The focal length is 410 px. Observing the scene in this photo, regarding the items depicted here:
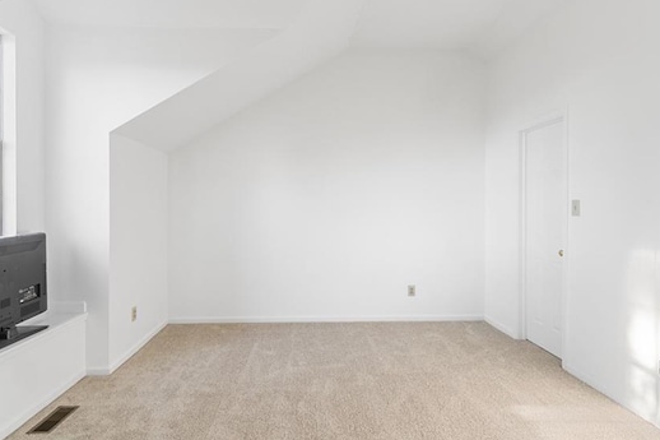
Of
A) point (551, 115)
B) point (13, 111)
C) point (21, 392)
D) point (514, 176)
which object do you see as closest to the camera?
point (21, 392)

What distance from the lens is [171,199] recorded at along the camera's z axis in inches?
172

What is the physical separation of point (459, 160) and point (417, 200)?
2.14 ft

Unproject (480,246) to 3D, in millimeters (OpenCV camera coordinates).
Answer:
(1680, 297, 4584)

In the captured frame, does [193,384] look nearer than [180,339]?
Yes

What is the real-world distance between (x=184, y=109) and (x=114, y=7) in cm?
86

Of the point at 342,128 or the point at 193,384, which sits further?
the point at 342,128

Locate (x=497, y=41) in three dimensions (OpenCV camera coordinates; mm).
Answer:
(1639, -1749, 4016)

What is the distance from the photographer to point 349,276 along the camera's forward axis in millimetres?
4519

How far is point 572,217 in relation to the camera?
310 cm

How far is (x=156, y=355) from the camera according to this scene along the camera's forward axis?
3.45 m

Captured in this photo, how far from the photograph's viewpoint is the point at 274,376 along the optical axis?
9.87 ft

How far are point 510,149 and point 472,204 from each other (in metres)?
0.78

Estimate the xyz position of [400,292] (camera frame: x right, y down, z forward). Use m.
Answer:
(0.78, 0.80, 4.54)

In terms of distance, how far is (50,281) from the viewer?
303 centimetres

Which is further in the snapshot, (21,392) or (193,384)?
(193,384)

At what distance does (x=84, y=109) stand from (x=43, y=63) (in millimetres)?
468

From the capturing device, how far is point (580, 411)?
253cm

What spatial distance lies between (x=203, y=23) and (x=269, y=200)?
75.7 inches

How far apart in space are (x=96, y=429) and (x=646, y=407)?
3167 millimetres

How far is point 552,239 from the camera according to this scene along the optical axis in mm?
3484

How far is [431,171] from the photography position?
14.9ft

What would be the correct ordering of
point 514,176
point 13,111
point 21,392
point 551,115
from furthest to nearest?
point 514,176 > point 551,115 > point 13,111 > point 21,392
